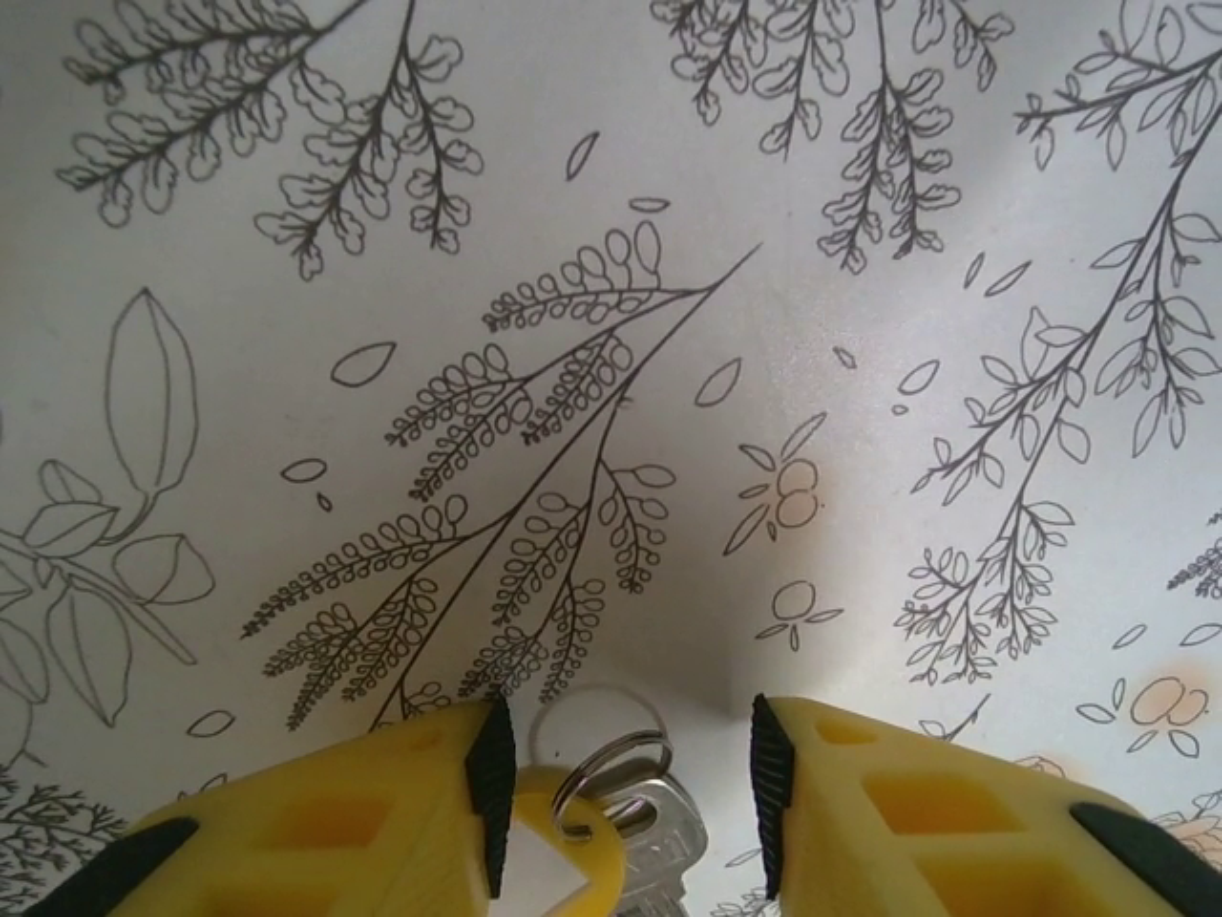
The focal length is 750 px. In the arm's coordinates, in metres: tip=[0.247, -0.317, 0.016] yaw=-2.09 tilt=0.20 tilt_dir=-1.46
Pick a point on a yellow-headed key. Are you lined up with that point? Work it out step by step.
Yellow-headed key: pixel (569, 864)
Where the gripper would land: (628, 720)
Gap right in the picture ≈ -0.008 m
Gap up in the picture ≈ -0.024 m
Picture right, in the arm's axes = (cos(yaw), sin(yaw)) = (cos(-2.09), sin(-2.09)) = (-0.496, -0.868)
Picture up, in the arm's axes = (-sin(yaw), cos(yaw)) = (0.868, -0.496)
Move = gap right * picture right + gap up * picture up = -0.008 * (-0.496, -0.868) + (-0.024) * (0.868, -0.496) = (-0.017, 0.019) m
Goal = tip + move = (0.247, -0.317) + (-0.017, 0.019) = (0.230, -0.298) m
Distance to move = sqrt((-0.017)^2 + 0.019^2) = 0.025 m
Lined up (within 0.02 m)? 0.025 >= 0.02, so no
